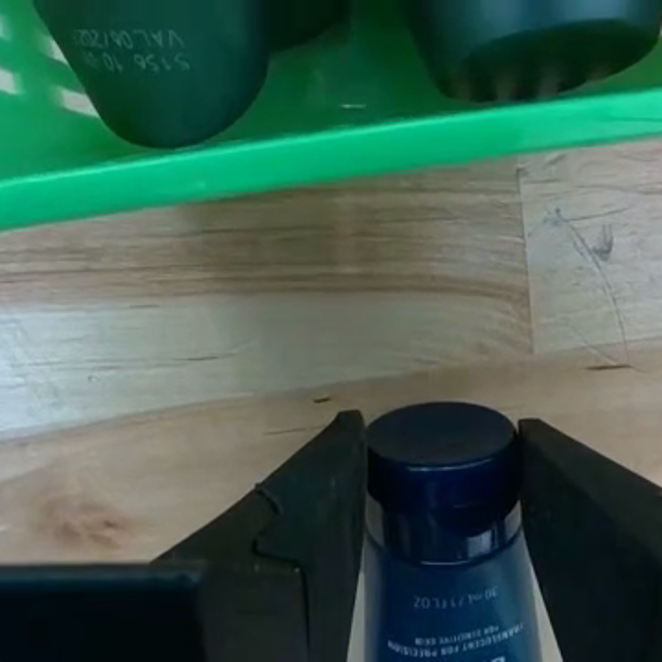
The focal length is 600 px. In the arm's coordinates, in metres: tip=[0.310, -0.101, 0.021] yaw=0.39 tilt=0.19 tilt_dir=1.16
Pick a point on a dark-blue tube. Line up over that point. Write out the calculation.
Dark-blue tube: at (440, 497)
Going straight down, the gripper lands at: (440, 440)
Error right in the picture ≈ -0.003 m
Error up in the picture ≈ -0.006 m
Picture right, in the arm's axes = (cos(yaw), sin(yaw)) = (cos(0.39), sin(0.39)) = (0.925, 0.380)
Picture up, in the arm's axes = (-sin(yaw), cos(yaw)) = (-0.380, 0.925)
Move = error right × picture right + error up × picture up = -0.003 × (0.925, 0.380) + (-0.006) × (-0.380, 0.925) = (0.000, -0.007) m
New position = tip + move = (0.310, -0.101) + (0.000, -0.007) = (0.310, -0.108) m
Length of the move = √(0.000² + (-0.007)²) = 0.007 m
Lined up before the move (within 0.02 m)? 0.007 < 0.02, so yes
